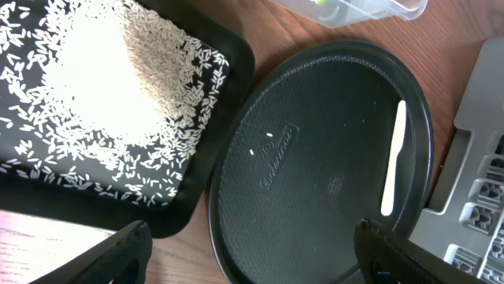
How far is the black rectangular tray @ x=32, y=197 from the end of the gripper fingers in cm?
approx 20.1 cm
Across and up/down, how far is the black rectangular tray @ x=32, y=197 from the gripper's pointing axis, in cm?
17.3 cm left, 5.4 cm down
